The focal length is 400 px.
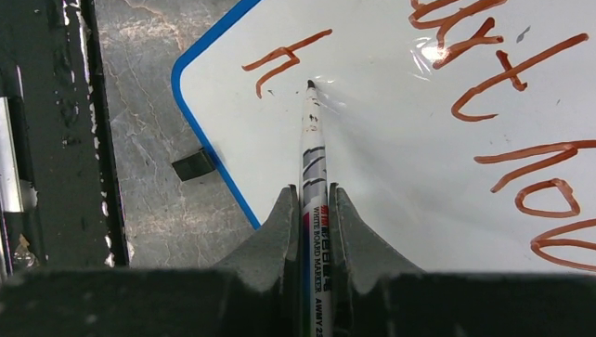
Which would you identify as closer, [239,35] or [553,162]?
[553,162]

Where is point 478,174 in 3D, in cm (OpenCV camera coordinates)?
(7.3, 0.3, 15.9)

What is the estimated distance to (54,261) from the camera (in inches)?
10.25

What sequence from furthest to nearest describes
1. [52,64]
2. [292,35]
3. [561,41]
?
1. [52,64]
2. [292,35]
3. [561,41]

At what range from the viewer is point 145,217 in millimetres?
262

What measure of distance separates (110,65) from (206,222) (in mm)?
114

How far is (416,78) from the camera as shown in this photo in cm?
15.5

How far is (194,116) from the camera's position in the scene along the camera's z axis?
231mm

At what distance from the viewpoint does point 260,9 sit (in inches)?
7.01

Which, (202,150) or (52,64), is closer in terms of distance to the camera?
(202,150)

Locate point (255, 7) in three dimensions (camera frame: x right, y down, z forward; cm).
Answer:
(-1.9, -7.2, 17.9)

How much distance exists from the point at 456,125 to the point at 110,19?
213 mm

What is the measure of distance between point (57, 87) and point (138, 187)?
0.077m

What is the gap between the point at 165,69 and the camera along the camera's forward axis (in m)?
0.252

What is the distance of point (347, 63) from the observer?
0.550 ft

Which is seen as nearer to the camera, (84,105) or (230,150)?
(230,150)

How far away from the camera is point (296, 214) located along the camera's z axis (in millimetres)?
110

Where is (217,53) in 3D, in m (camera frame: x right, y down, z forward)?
(-0.040, -0.058, 0.203)

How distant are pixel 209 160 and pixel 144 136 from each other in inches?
2.20

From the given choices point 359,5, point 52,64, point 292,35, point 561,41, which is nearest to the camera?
point 561,41

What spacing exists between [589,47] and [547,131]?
0.102ft

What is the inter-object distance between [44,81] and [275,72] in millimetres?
155

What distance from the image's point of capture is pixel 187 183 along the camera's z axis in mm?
261
